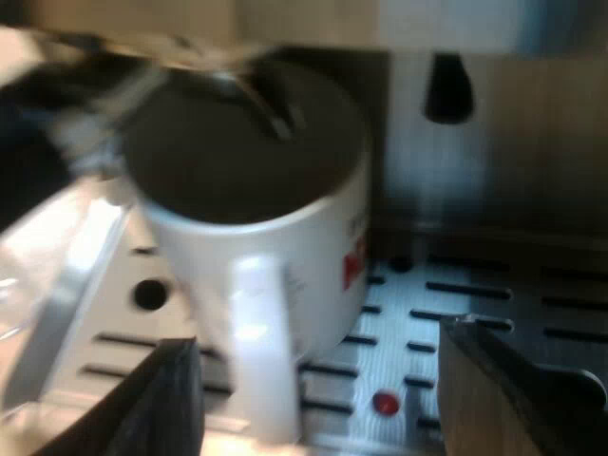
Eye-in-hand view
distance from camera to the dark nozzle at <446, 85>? 5.9 in
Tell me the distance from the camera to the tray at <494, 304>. 10.0 in
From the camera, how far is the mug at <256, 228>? 6.5 in
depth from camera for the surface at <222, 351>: 9.5 in
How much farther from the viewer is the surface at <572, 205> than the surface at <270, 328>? 3.4 in
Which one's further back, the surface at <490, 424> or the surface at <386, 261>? The surface at <386, 261>
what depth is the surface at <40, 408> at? 9.4 in
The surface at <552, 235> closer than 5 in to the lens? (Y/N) N
